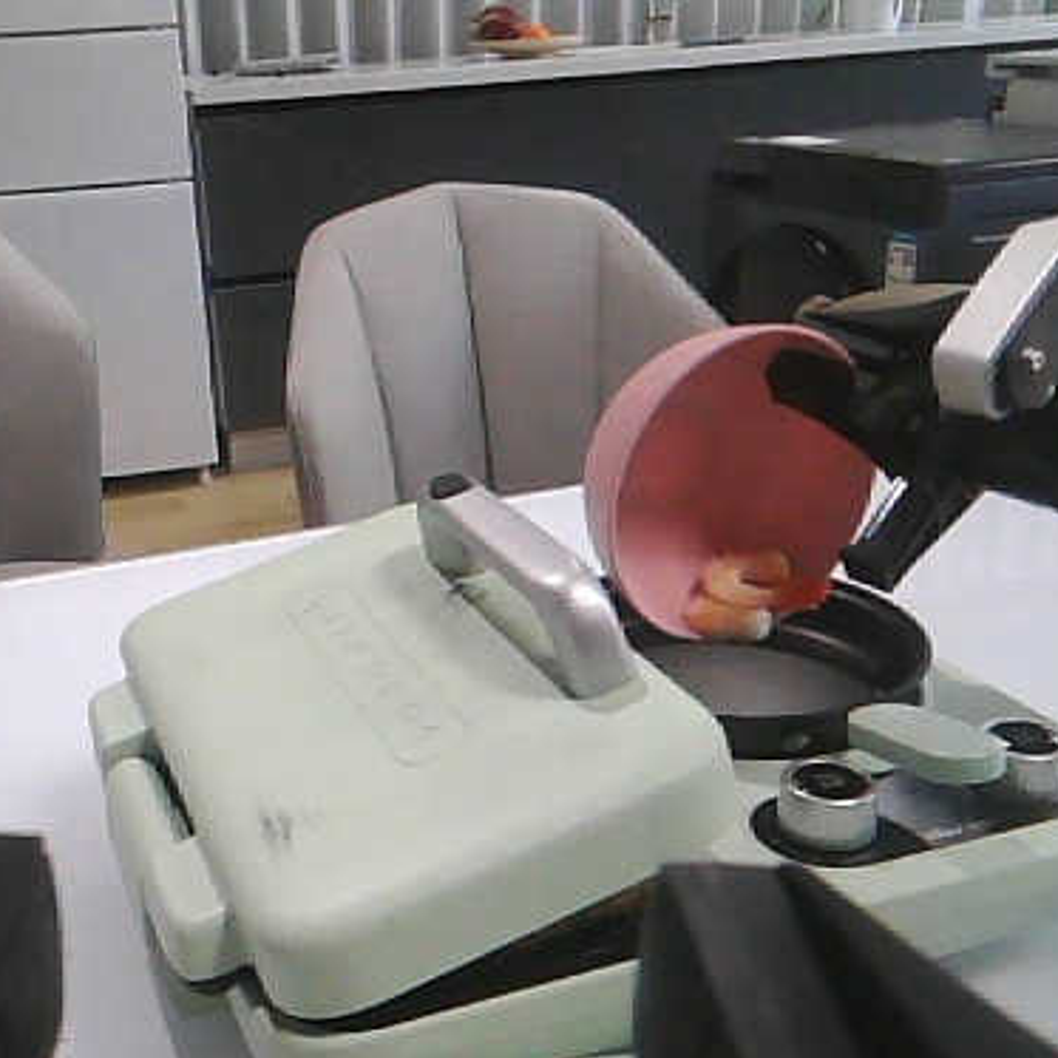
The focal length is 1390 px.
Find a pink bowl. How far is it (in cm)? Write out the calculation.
Pixel: (704, 469)
Endpoints: (592, 532), (826, 425)
Size in the image = √((826 - 592)² + (532 - 425)²) = 257 px
Real size ≈ 11.2 cm
Depth = focal length · real size / size in the image = 1390 · 11.2 / 257 = 60.6 cm
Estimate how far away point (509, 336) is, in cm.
149.4
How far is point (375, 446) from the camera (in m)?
1.432
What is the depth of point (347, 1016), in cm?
42.3
